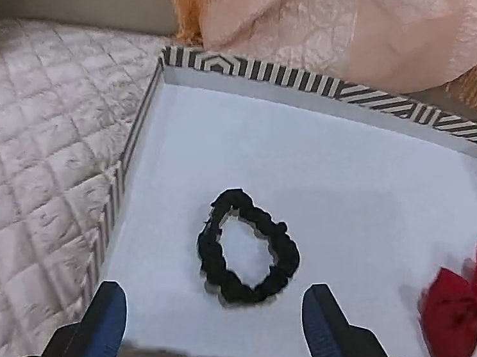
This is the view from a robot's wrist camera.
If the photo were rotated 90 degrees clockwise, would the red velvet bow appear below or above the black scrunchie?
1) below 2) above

1

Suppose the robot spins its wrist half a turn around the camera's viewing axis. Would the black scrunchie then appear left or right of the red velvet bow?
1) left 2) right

2

